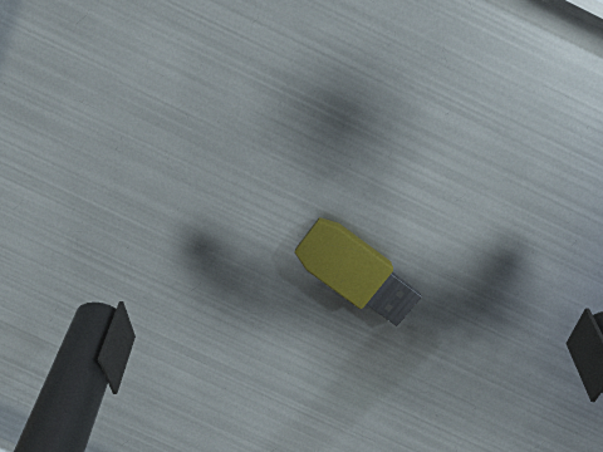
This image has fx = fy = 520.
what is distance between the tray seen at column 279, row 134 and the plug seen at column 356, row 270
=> 4.5 centimeters
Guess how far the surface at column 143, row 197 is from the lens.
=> 15.9 centimeters
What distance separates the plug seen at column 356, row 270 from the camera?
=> 15.1 centimeters
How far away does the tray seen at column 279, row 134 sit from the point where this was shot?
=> 15.2 centimeters
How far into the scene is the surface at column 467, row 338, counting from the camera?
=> 16.1 centimeters
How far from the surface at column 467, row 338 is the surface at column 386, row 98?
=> 7.7 centimeters
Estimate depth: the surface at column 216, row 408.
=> 17.2 centimeters
